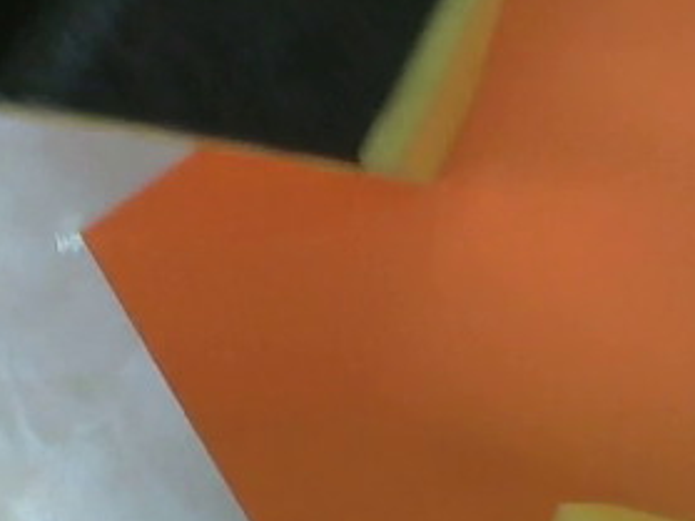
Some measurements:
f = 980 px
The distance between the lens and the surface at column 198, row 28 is eighty-eight millimetres.
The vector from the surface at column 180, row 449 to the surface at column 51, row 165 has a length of sixty-four millimetres.
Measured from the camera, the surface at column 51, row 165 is one hundred ninety-five millimetres away.
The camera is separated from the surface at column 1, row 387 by one hundred eighty-four millimetres.
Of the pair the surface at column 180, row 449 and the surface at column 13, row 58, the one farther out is the surface at column 180, row 449.
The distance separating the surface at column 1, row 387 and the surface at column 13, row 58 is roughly one hundred eighteen millimetres.
